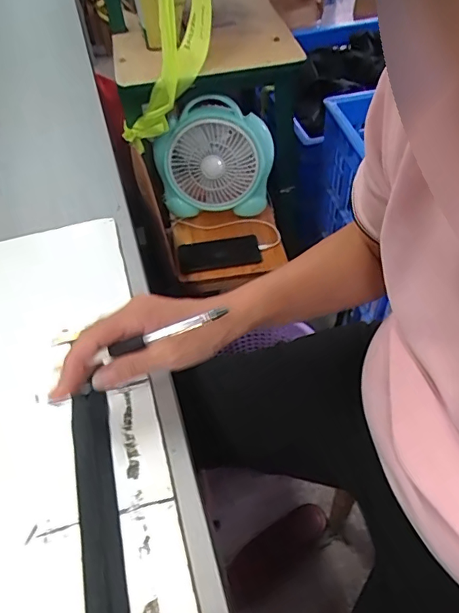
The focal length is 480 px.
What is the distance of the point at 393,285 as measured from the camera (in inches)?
13.90

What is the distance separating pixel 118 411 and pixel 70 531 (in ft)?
0.33

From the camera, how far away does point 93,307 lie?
2.490 ft

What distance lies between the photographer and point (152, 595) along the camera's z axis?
1.103 ft

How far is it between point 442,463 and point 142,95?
75.9 centimetres

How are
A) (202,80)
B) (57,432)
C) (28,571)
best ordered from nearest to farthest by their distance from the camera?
(28,571)
(57,432)
(202,80)

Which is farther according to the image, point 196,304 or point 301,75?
point 301,75

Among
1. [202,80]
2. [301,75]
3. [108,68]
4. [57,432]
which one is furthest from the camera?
[108,68]

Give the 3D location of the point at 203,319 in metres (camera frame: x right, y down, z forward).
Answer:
(-0.020, 0.010, 0.379)

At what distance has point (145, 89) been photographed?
0.82 metres

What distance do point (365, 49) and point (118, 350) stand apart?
147.8cm

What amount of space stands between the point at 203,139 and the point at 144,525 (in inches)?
30.29

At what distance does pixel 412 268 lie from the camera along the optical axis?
32.5 centimetres

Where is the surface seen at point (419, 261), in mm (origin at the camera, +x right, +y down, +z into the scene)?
(125, -30, 316)

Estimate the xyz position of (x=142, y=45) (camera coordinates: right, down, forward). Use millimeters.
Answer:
(-169, -508, 932)

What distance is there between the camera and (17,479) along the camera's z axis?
38.9cm

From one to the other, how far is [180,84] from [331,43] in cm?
88.9

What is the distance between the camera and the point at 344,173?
1094mm

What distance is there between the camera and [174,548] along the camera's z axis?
355 millimetres

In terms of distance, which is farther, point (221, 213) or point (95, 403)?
point (221, 213)

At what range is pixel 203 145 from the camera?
0.96m

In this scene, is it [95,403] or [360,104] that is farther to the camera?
[360,104]

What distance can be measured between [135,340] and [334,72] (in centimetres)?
140.7
